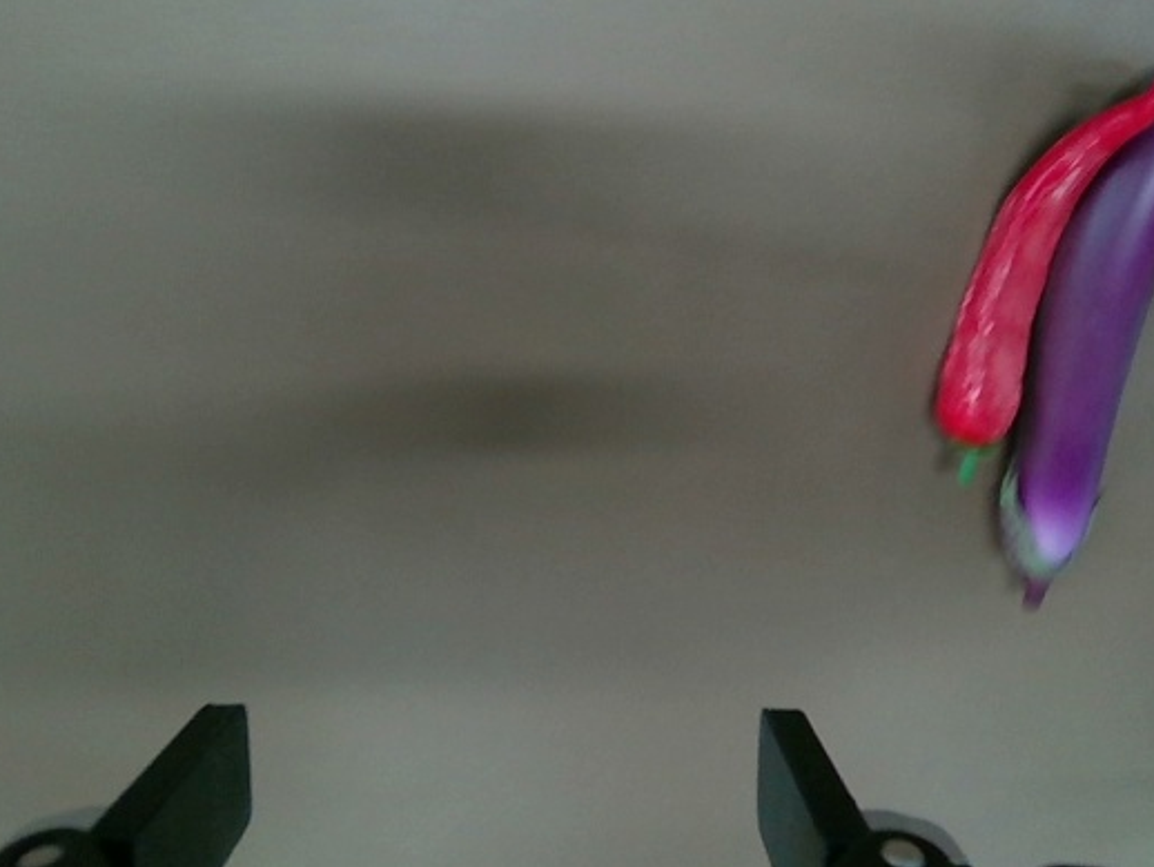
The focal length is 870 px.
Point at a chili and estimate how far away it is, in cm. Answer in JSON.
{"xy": [1019, 268], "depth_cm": 34.7}
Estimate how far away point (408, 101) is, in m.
0.305
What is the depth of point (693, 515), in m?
0.396
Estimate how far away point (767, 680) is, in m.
0.446
